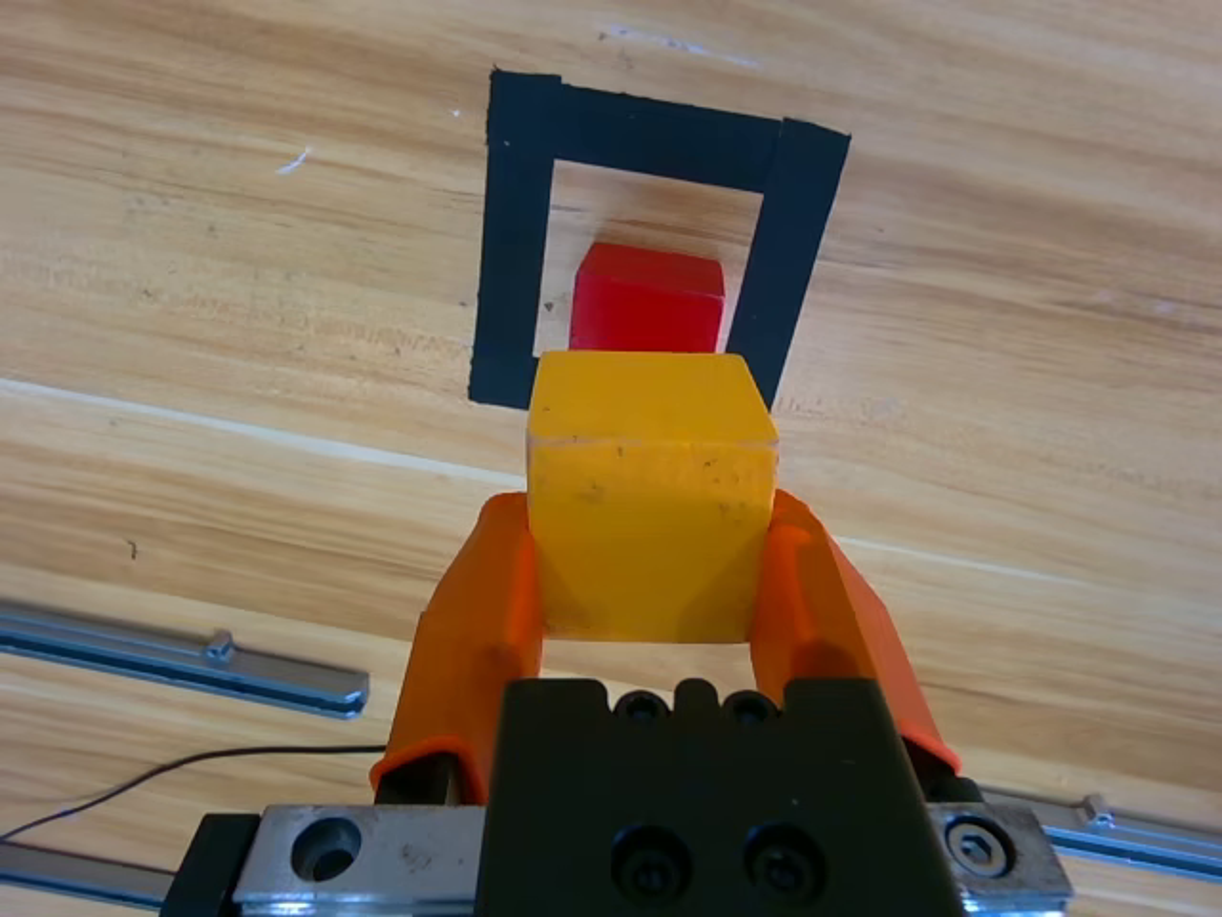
Can you tell how far the yellow cube @ x=652, y=447 is from the camera, in meters?
Answer:
0.121
how wide would u say the yellow cube @ x=652, y=447 is
(Unit: meters)
Answer:
0.041
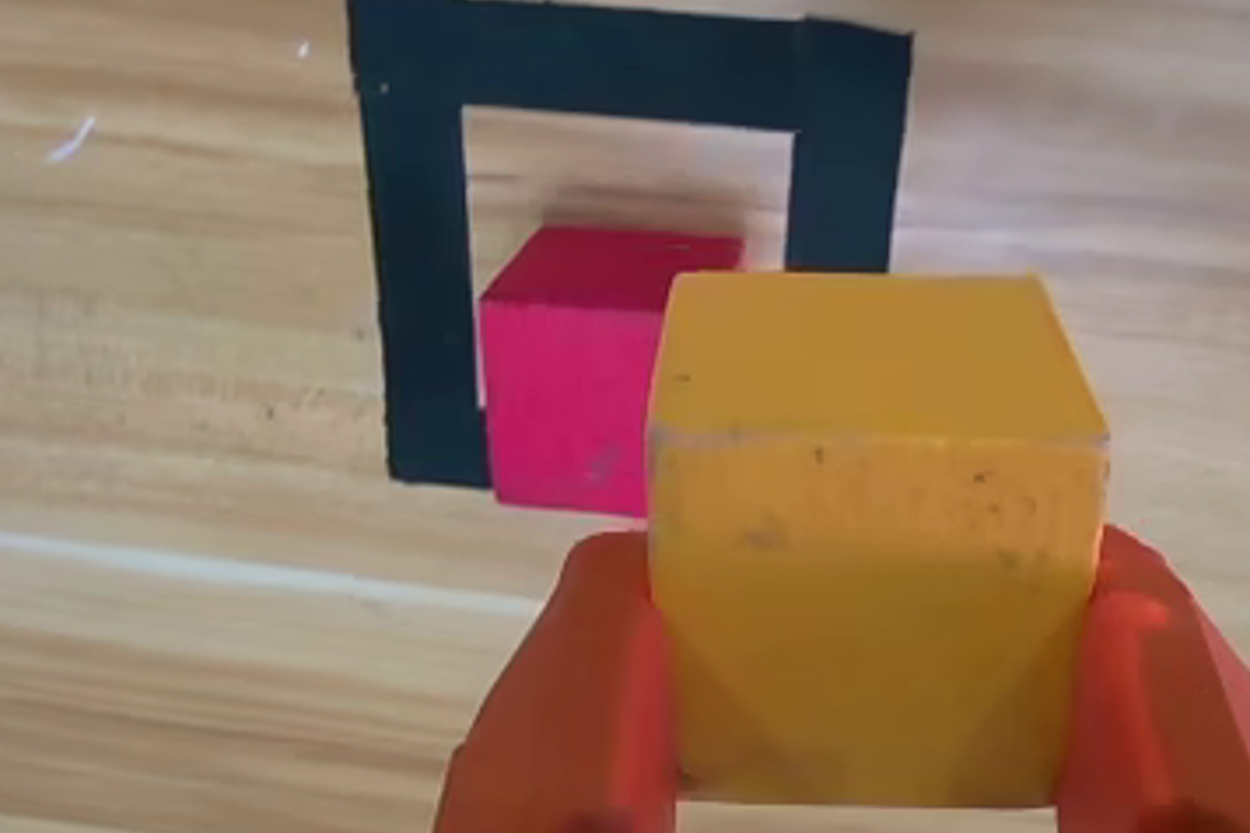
Can you tell how far the yellow cube @ x=877, y=449 is from the camera, in meters?
Answer:
0.122
